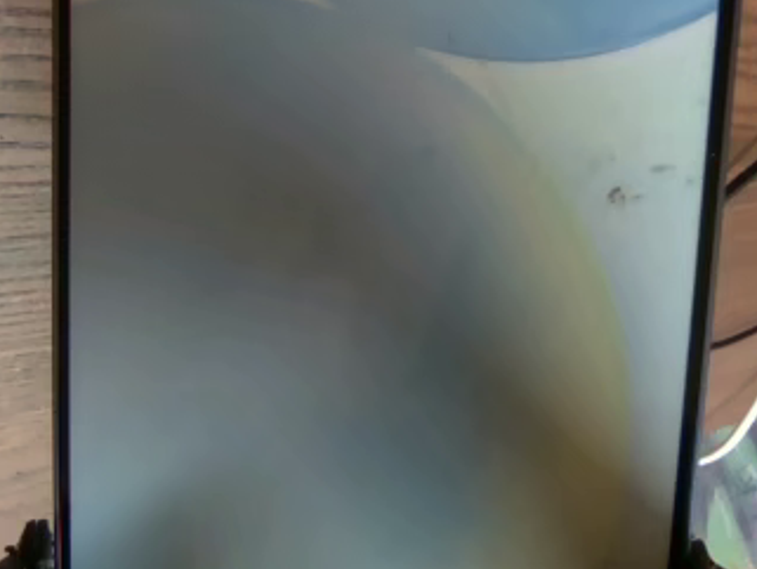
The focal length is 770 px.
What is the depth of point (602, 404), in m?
0.08
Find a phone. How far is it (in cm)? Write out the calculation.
Pixel: (392, 88)
Edges: (57, 321), (706, 321)
Apparent span = 706 - 57 = 649 px
True span ~ 6.6 cm
Distance from the camera = focal length * true span / apparent span = 770 * 6.6 / 649 = 7.8 cm
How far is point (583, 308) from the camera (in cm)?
7.9
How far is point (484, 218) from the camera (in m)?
0.08
